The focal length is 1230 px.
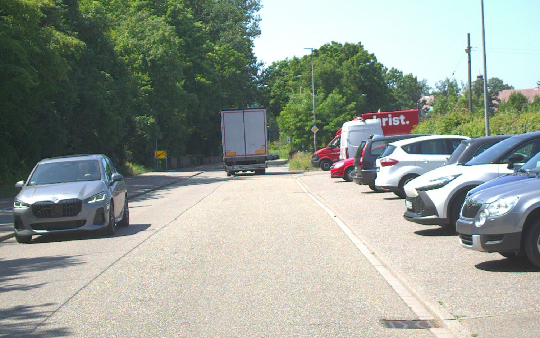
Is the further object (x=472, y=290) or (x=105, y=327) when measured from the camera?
(x=472, y=290)

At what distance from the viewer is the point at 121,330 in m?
10.6

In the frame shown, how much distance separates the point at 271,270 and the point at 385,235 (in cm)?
555

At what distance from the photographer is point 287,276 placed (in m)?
15.1

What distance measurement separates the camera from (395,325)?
1119 cm

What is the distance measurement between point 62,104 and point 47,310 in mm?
49221

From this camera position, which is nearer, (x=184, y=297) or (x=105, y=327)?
(x=105, y=327)

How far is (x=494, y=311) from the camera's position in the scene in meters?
11.5

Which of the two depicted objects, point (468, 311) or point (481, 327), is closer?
point (481, 327)

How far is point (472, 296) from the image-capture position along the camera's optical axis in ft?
42.0

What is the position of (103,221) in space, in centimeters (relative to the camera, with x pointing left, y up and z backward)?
(304, -96, -2248)

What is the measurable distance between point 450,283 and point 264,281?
217 centimetres

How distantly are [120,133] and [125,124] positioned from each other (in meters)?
0.67

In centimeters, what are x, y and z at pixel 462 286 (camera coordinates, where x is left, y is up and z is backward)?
(-212, -128, -1355)

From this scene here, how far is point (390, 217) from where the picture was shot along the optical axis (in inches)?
996

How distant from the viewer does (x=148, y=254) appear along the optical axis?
706 inches

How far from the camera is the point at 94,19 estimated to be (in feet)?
231

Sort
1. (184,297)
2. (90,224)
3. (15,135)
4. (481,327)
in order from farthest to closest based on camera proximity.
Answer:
1. (15,135)
2. (90,224)
3. (184,297)
4. (481,327)

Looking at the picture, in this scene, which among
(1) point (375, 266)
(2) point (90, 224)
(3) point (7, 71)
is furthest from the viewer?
(3) point (7, 71)

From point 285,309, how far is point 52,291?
314cm

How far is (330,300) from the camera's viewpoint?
41.7 feet

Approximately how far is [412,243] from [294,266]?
3554 millimetres

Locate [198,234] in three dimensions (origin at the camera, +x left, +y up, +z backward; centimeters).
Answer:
(130, -117, -2229)
